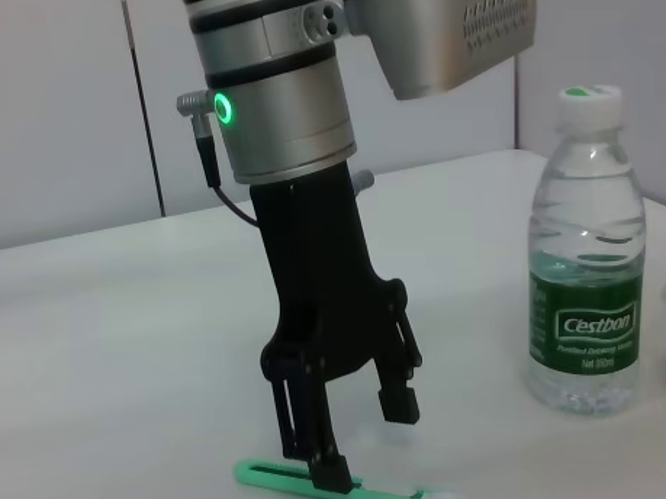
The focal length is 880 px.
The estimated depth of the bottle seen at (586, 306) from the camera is 47.0 cm.
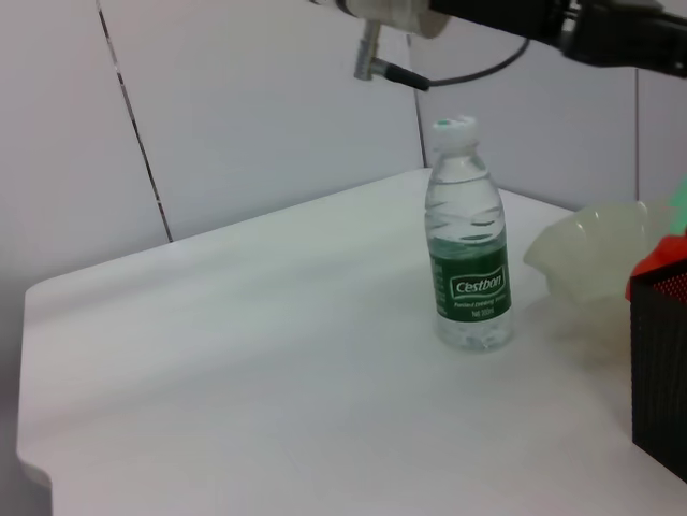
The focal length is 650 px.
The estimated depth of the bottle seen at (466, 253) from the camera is 47.6 cm.
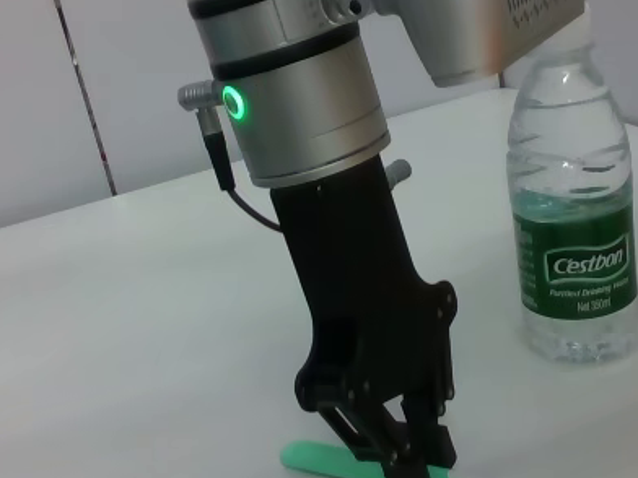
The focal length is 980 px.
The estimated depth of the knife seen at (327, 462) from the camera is 45.4 cm.
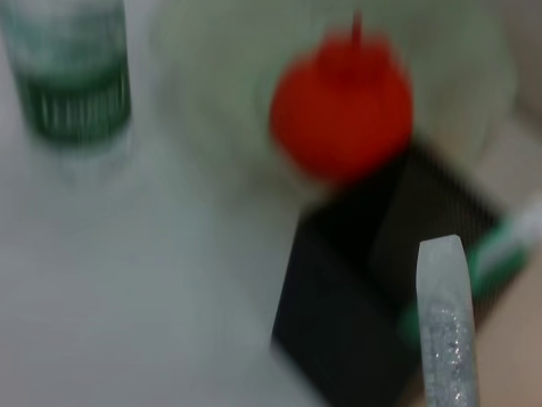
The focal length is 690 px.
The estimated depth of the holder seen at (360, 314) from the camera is 27.6 cm.
